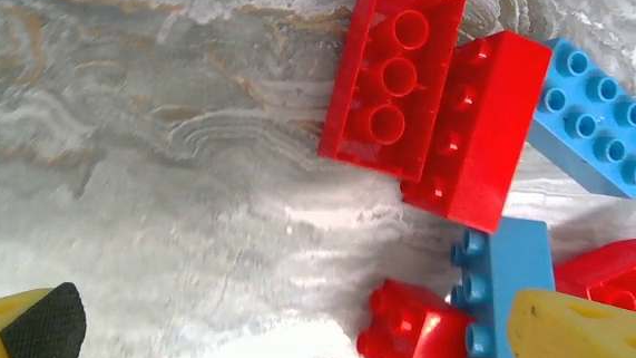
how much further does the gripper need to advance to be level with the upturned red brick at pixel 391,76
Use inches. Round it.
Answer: 3 inches
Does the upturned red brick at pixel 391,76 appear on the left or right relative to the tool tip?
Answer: Right
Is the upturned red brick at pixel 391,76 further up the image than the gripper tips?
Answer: Yes
